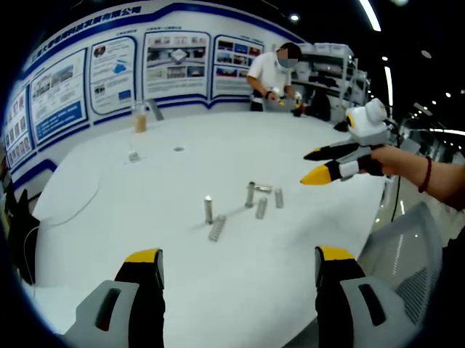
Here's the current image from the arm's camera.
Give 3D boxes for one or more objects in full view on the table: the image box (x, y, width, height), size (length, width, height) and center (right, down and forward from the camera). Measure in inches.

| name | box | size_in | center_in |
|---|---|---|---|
| silver metal cylinder | [204, 196, 10, 29] | [0.5, 0.3, 2.2] | [-1.6, 2.6, 10.2] |

